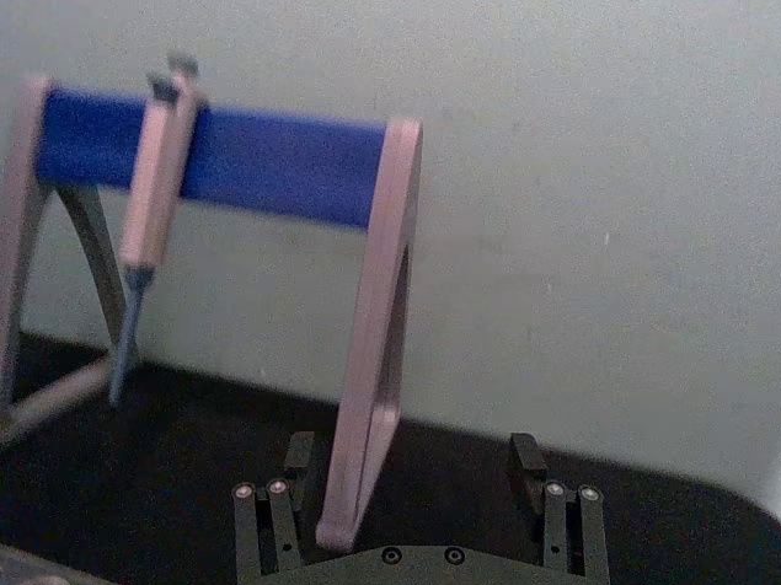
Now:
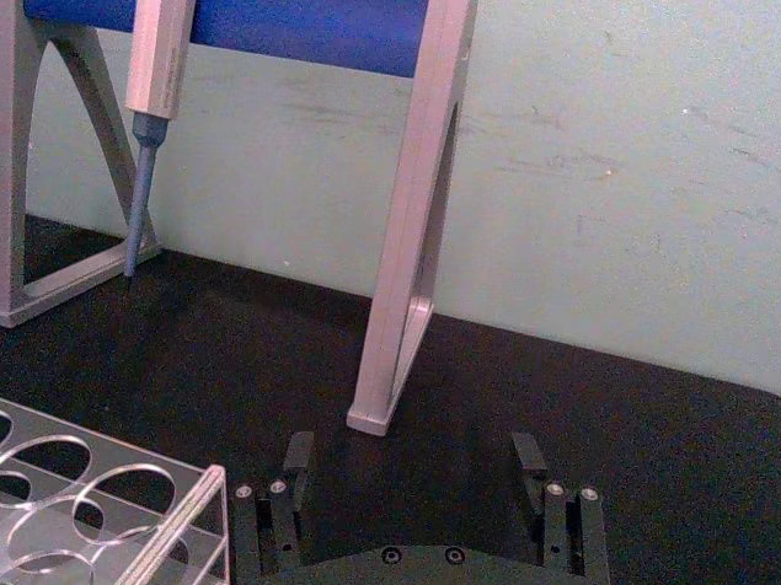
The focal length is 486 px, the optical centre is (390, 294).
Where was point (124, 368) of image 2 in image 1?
[104, 485]
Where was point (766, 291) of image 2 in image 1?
[699, 389]
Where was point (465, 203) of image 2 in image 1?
[426, 316]
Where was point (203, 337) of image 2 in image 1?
[182, 450]
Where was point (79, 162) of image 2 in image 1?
[72, 283]
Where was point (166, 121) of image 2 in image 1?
[154, 266]
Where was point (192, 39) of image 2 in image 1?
[183, 195]
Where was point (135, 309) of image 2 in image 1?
[117, 424]
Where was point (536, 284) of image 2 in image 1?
[495, 388]
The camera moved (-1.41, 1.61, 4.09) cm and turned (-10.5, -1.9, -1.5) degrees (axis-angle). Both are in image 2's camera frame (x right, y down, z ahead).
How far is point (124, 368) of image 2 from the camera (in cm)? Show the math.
Match in image 1: (104, 485)
Lens distortion: small
Without the rotation = (104, 485) rotated by (10.5, 1.9, 1.5) degrees = (135, 379)
Shift in x = 135 - 124 = 11 px
Pixels from centre = 135 - 390 = -255 px
Depth = (focal length * move right - pixels from centre * move ahead) / shift = (486 * (-1.41) - (-255) * 4.09) / 11 = (-685.26 - (-1042.95)) / 11 = 357.69 / 11 = 32.5 cm
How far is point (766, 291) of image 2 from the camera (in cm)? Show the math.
Match in image 1: (699, 389)
Lens distortion: small
Without the rotation = (699, 389) rotated by (10.5, 1.9, 1.5) degrees = (714, 308)
Shift in x = 714 - 766 = -52 px
Pixels from centre = 714 - 390 = 324 px
Depth = (focal length * move right - pixels from centre * move ahead) / shift = (486 * (-1.41) - 324 * 4.09) / (-52) = (-685.26 - 1325.16) / (-52) = -2010.42 / (-52) = 38.7 cm
